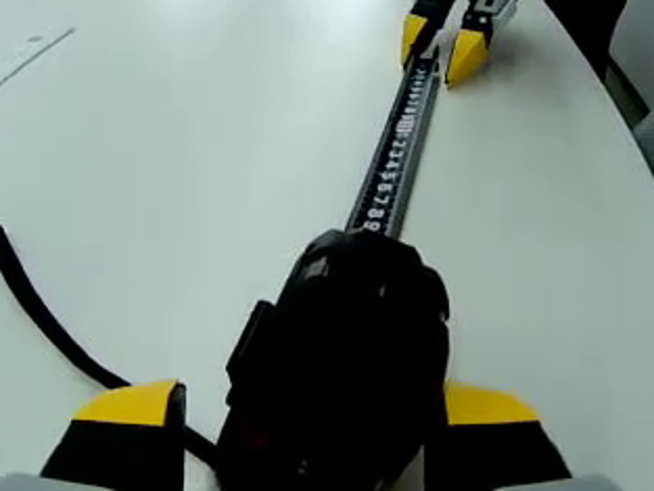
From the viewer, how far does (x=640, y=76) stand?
1665mm

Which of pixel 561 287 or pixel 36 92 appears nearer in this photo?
pixel 561 287

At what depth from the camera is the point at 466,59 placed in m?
0.316

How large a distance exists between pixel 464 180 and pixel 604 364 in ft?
0.449

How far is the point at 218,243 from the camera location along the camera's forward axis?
214 millimetres

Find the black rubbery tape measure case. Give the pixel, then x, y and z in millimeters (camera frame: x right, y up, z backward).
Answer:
(339, 375), at (3, -28, -91)

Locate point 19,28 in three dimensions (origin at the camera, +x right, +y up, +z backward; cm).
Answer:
(-38.8, 25.7, -40.0)

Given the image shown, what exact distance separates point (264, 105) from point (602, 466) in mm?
297

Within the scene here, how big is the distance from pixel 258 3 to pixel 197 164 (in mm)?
292

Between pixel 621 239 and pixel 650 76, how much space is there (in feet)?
6.817

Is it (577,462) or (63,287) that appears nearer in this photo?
(577,462)

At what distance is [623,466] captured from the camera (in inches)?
5.64

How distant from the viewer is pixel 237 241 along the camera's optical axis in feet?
0.708

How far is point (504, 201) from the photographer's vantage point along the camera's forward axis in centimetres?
24.6

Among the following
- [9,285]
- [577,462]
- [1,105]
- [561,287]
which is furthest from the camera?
[1,105]

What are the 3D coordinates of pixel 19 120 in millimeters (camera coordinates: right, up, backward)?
(-242, 90, -274)

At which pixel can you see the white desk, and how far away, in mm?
(195, 74), 322 mm

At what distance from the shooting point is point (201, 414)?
15.8cm

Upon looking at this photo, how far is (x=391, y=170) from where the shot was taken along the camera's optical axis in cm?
24.1
